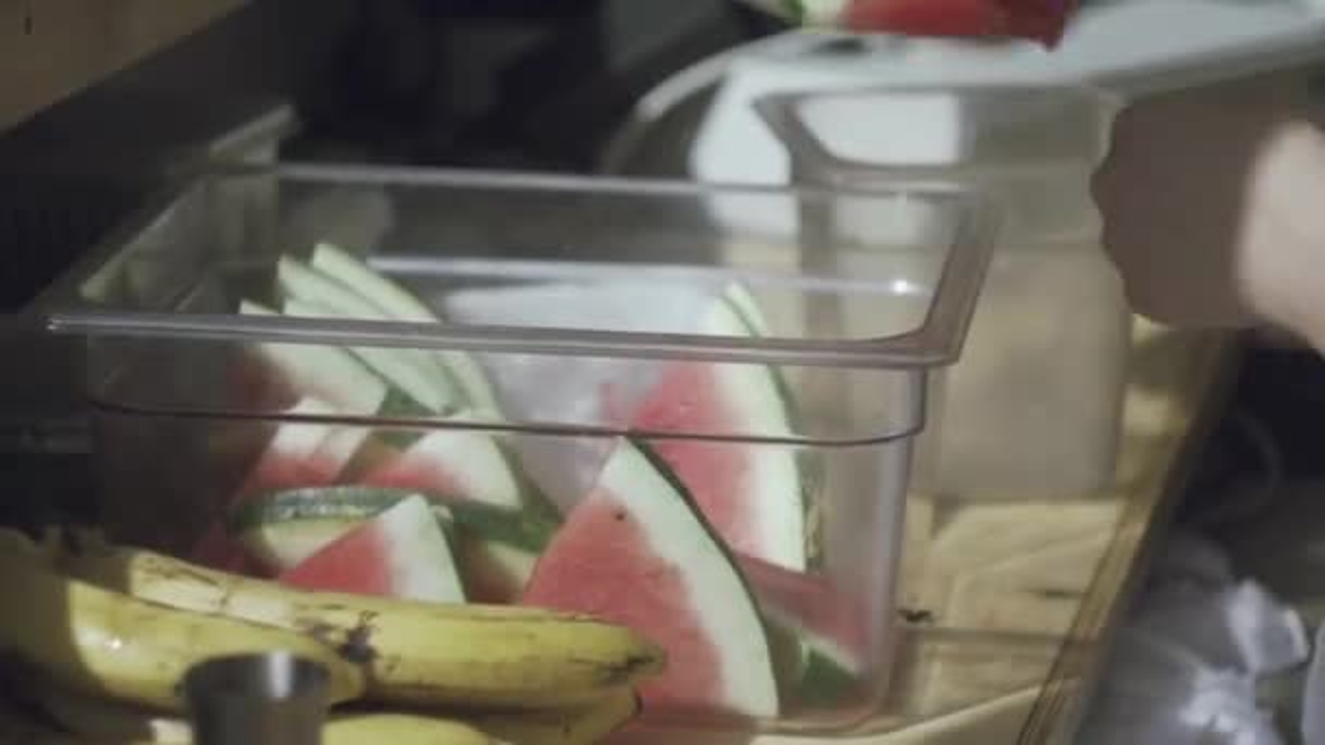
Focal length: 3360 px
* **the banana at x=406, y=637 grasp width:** 0.030 metres
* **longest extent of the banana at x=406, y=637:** 0.179 metres
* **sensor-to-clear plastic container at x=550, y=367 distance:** 1.158 metres
